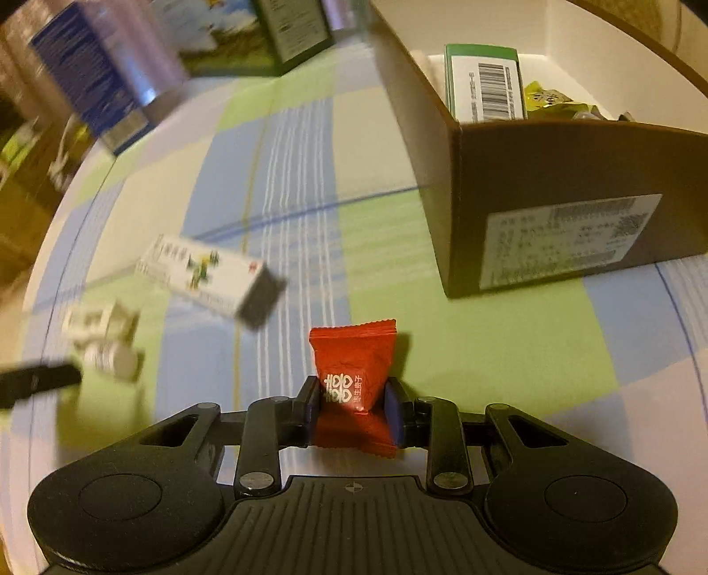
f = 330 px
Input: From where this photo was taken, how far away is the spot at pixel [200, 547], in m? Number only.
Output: 0.038
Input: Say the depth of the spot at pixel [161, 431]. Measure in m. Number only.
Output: 0.072
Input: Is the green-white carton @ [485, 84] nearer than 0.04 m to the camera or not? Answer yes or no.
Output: No.
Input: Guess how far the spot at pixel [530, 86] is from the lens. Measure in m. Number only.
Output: 0.225
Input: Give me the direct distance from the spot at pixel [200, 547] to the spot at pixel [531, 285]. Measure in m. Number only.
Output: 0.196
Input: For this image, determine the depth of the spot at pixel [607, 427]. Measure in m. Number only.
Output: 0.133
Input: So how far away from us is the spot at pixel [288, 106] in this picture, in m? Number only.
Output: 0.324
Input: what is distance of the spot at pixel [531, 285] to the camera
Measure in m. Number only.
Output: 0.176
